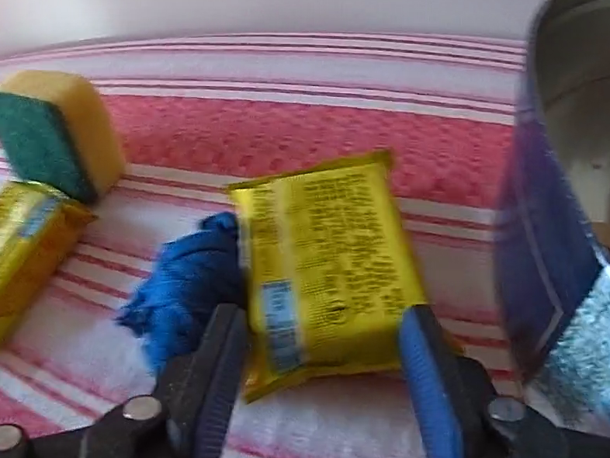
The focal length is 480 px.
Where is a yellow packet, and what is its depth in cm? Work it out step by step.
Location: (330, 268)
Edge pixels: (249, 290), (410, 254)
Span in the image = √((410 − 249)² + (290 − 254)²) = 165 px
Real span ≈ 5.0 cm
Distance = focal length × real span / span in the image = 480 × 5.0 / 165 = 14.5 cm
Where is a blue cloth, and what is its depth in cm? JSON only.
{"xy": [196, 275], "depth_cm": 13.8}
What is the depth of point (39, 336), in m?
0.15
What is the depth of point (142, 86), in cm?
26.4
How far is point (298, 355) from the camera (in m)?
0.12
